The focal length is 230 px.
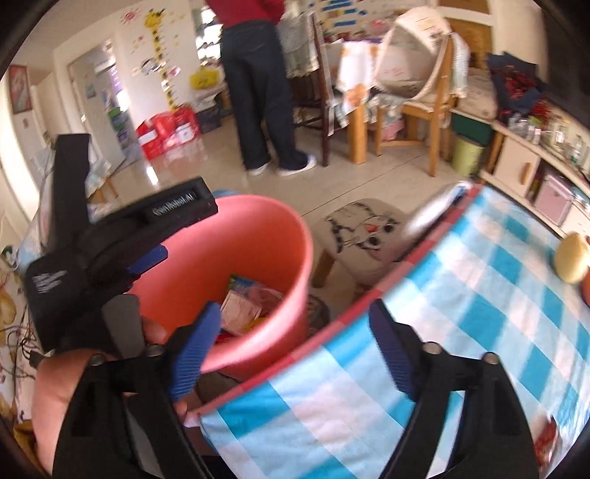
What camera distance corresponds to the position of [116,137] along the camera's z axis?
244.7 centimetres

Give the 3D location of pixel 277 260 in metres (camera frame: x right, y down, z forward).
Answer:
(-0.027, 0.023, 0.319)

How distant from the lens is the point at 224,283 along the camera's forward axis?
0.370m

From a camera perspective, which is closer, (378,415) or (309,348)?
(378,415)

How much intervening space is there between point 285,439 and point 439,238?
286mm

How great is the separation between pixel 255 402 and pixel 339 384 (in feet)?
0.240

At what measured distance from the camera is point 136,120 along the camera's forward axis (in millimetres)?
2024

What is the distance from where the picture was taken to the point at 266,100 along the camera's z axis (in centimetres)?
99.1

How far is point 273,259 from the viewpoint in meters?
0.325

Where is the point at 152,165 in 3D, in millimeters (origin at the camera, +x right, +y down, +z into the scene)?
(-1648, -904, 2107)

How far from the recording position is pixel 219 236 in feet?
1.045

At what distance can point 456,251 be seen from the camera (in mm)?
241

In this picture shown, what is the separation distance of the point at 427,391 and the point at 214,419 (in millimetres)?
183

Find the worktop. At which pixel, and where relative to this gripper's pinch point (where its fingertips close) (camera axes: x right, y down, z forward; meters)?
(461, 313), offset (0.173, 0.037, 0.057)

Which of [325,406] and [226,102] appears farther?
[226,102]

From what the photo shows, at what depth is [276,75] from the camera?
0.899m

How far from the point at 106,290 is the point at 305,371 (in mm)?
163
